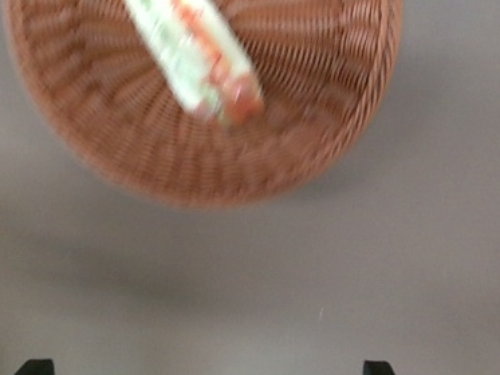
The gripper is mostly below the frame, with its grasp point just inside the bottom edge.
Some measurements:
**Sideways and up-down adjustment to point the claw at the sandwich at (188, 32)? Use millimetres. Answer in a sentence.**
Getting the TCP in line with the sandwich at (188, 32) takes 29 millimeters left and 132 millimeters up.

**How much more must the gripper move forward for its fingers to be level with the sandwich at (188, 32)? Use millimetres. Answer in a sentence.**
Only counting the approach direction, the sandwich at (188, 32) is forward of the fingertip plane by 205 millimeters.

